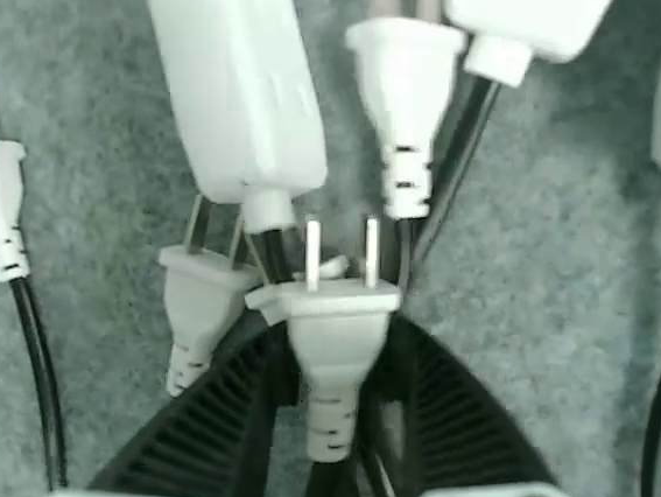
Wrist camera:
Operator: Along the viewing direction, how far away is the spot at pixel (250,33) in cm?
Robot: 10.4 cm
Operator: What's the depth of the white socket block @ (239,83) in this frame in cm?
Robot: 10.3 cm
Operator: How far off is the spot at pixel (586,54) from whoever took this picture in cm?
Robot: 10.5 cm
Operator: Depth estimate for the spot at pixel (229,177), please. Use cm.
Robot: 10.6 cm
